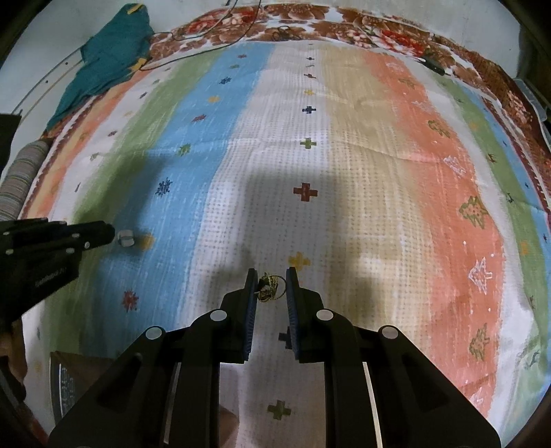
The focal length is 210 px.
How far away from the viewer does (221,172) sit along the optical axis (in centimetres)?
19.5

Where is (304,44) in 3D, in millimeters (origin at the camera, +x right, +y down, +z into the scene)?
(70, -432, 367)

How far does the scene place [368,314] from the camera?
0.131 metres

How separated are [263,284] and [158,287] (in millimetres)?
100

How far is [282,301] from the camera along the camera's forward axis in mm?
142

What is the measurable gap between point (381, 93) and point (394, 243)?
0.820 feet

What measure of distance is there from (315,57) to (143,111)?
1.139 feet

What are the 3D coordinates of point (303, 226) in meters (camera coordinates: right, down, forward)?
(0.022, 0.001, 0.164)

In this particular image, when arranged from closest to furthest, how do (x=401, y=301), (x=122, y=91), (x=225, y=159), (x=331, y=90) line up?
(x=401, y=301), (x=225, y=159), (x=331, y=90), (x=122, y=91)

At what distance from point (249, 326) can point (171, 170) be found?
0.194m

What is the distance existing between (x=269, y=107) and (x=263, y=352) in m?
0.261

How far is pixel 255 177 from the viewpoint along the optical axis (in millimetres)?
188

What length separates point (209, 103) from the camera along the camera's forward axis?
0.860ft

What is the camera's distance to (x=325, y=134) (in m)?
0.206

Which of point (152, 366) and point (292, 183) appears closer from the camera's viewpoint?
point (152, 366)

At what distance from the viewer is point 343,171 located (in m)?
0.183

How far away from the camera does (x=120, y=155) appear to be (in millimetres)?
236

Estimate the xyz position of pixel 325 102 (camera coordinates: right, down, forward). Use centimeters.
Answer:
(6.6, -15.8, 23.6)

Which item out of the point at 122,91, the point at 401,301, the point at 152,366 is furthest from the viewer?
the point at 122,91

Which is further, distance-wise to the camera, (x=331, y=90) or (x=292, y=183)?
(x=331, y=90)

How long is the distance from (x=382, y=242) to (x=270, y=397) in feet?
0.471

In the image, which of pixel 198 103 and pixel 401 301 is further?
pixel 198 103

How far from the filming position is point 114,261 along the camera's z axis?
16.6cm
